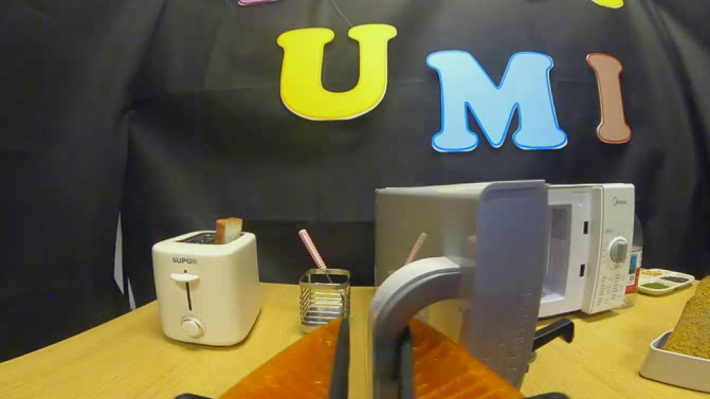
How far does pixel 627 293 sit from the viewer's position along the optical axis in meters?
0.433

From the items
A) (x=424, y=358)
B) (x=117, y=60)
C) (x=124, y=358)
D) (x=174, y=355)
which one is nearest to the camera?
(x=424, y=358)

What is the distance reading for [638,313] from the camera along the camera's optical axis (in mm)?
401

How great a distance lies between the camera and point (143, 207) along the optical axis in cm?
82.3

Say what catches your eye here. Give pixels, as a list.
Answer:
- white dish [698, 367]
- door handle [394, 339]

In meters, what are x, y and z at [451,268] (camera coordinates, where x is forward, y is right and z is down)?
(0.144, 0.041, 0.035)

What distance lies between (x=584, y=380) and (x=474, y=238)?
0.321 metres

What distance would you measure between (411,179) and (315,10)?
60.7 cm

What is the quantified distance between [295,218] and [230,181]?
19.7 centimetres

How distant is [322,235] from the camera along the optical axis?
0.800 m

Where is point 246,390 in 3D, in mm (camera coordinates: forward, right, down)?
(86, -33, 66)

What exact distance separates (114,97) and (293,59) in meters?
0.513

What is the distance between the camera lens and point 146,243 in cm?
82.4

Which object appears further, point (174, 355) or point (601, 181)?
point (601, 181)

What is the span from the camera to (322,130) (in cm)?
79.9

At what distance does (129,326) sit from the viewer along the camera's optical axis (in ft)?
1.453

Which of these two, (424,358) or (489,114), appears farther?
(489,114)

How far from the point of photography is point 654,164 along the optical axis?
720mm
